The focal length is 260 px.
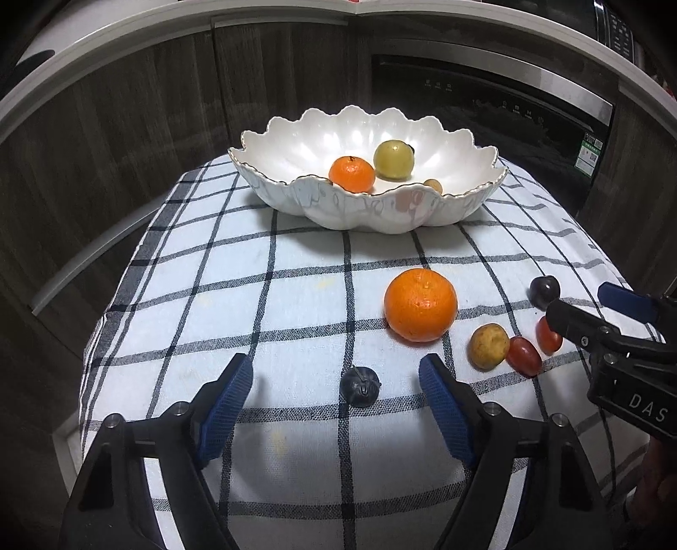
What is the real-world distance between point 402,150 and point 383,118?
4.87 inches

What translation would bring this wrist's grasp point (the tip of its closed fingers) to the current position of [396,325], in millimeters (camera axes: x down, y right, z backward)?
(-14, 34, -11)

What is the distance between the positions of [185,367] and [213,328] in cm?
3.4

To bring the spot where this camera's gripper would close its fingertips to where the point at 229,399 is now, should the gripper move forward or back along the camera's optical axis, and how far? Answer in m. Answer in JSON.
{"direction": "back", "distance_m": 0.044}

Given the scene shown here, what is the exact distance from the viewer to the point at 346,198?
0.16 m

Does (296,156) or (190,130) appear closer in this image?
(296,156)

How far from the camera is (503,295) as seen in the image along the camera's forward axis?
6.82 inches

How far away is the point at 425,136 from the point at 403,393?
13.18 inches

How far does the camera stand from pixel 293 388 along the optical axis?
0.14 meters

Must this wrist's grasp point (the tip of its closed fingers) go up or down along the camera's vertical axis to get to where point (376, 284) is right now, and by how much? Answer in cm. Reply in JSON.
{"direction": "up", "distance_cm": 3.8}

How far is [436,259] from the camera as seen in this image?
0.664 ft

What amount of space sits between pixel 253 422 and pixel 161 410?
6.2 centimetres

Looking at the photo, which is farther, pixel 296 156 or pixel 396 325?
pixel 296 156

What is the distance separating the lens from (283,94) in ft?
1.50

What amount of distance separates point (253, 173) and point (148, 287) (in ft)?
0.44

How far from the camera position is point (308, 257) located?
0.675 ft

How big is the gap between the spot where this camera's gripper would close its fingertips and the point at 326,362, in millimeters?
19

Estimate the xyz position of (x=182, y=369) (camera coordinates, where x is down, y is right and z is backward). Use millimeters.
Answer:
(52, -98, -140)

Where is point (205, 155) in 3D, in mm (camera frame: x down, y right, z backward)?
(-271, -266, -434)

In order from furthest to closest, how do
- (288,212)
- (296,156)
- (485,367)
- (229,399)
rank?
(296,156), (288,212), (485,367), (229,399)

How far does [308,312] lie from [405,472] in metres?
0.12

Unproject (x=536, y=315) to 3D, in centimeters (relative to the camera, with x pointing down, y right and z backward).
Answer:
(2.1, 15.7, -15.8)

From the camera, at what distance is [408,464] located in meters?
0.10

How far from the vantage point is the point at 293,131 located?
303mm

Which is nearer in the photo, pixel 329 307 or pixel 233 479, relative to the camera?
pixel 233 479

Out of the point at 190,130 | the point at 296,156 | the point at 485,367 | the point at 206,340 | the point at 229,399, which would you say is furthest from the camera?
the point at 190,130

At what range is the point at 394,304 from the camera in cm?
14.1
